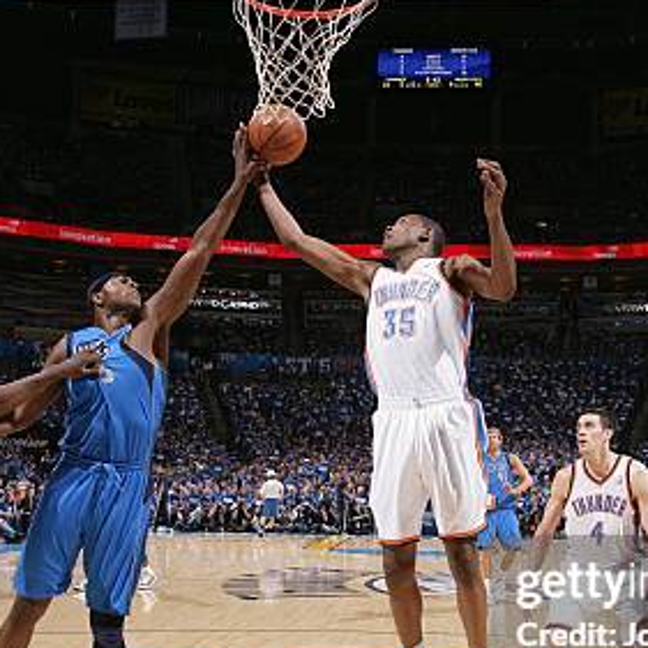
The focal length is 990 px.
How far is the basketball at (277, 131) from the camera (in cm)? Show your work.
Opposite edges: (277, 104), (277, 167)
Real span ≈ 27.9 cm
Span in the image = 167 - 104 = 63 px
Depth = focal length × real span / span in the image = 990 × 27.9 / 63 = 438.4 cm
